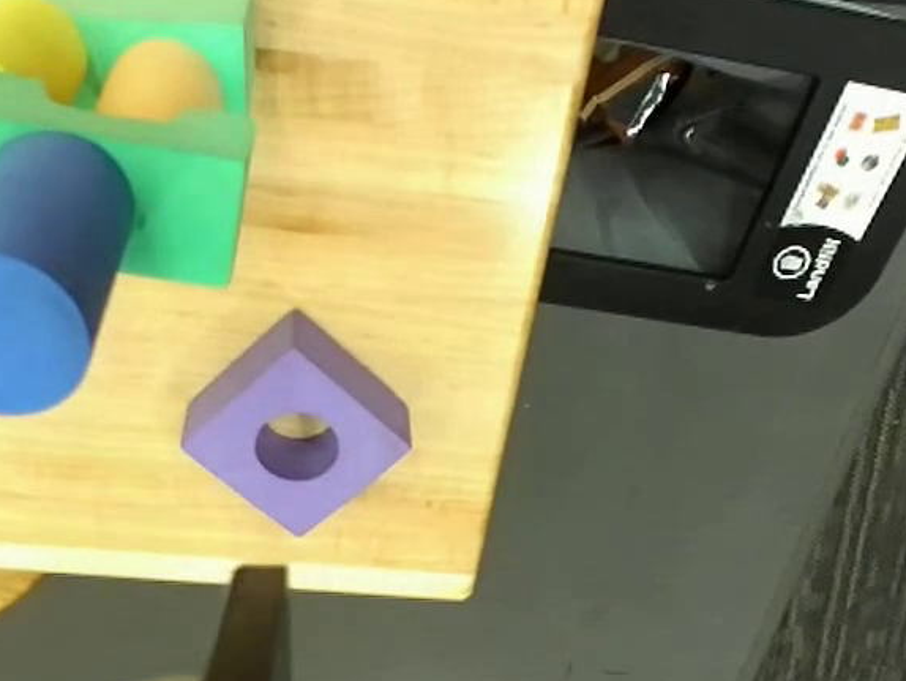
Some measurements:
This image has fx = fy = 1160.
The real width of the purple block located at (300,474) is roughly 8.2 cm.
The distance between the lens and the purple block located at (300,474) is 52.6 cm.
